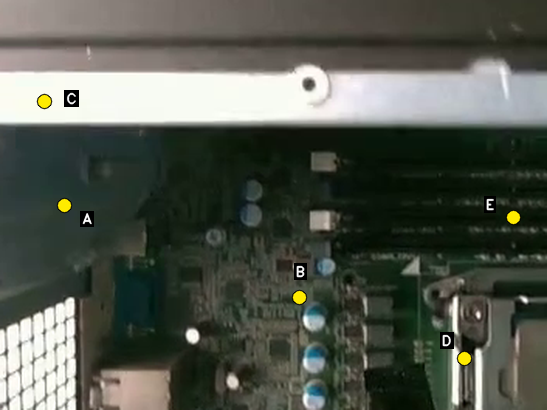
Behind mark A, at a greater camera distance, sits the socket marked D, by 82 mm.
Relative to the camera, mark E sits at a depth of 216 mm.
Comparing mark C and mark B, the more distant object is mark B.
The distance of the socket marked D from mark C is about 183 mm.
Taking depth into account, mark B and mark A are 113 mm apart.
